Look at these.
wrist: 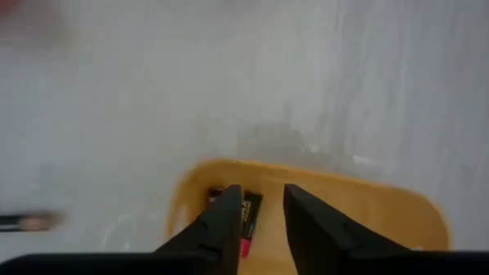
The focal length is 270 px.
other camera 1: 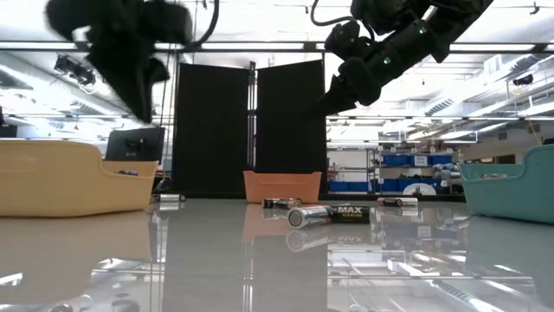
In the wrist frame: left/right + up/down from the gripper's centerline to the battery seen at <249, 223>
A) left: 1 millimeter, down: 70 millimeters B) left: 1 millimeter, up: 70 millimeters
A
